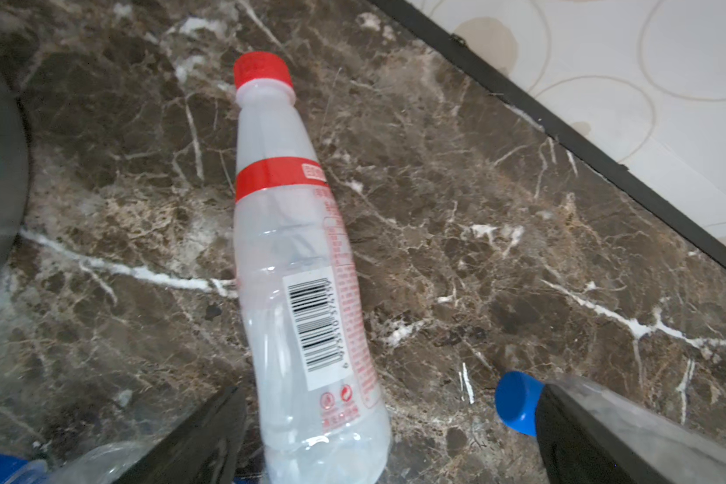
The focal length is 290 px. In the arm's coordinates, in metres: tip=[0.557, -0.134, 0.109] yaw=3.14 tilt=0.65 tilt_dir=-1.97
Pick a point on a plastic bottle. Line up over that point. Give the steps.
Plastic bottle: pixel (326, 431)
Spot straight below the gripper: (359, 367)
Offset right in the image ≈ -0.015 m
Offset up in the image ≈ -0.021 m
Image right, in the arm's axes = (cos(yaw), sin(yaw)) = (cos(3.14), sin(3.14)) = (-1.000, 0.002)
Image up, in the arm's axes = (-sin(yaw), cos(yaw)) = (-0.002, -1.000)
Move = offset right × image right + offset up × image up = -0.015 × (-1.000, 0.002) + (-0.021) × (-0.002, -1.000) = (0.015, 0.021) m
New position = tip + move = (0.557, -0.134) + (0.015, 0.021) = (0.572, -0.113) m
Distance to move = √(0.015² + 0.021²) = 0.026 m
Lined up before moving (within 0.02 m)? 0.026 ≥ 0.02, so no
